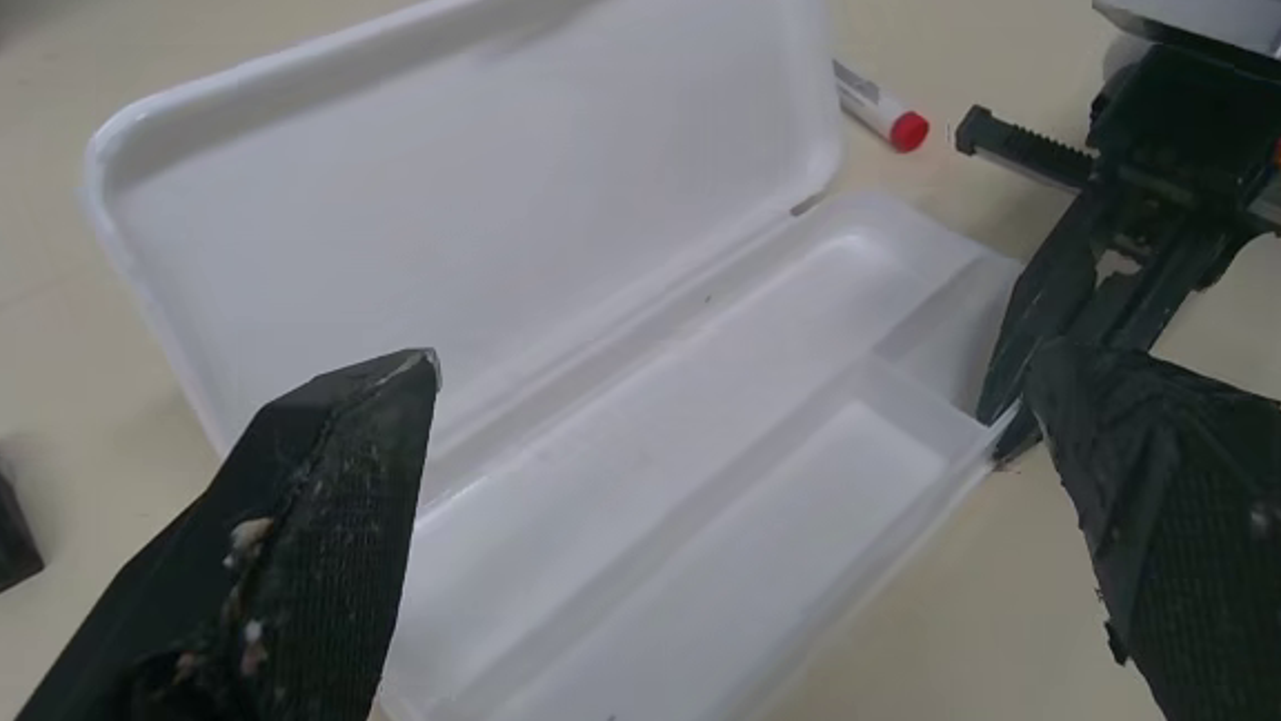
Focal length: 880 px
- Which one, the lid located at 450,114 or the red-capped white marker located at 899,125, is not the leftmost of the two?
1. the lid 2. the red-capped white marker
- 2
- If this photo were rotated a quarter turn clockwise, would the lid located at 450,114 end up below or above the red-capped white marker located at 899,125?
1. below 2. above
- 2
- If the camera's view of one object were obstructed by the other after lining them up, which would be doing the obstructing, the lid located at 450,114 or the red-capped white marker located at 899,125?
1. the red-capped white marker 2. the lid
- 2
- Does the red-capped white marker located at 899,125 miss out on being the less distant of it and the lid located at 450,114 from the lens?
1. yes 2. no
- 1
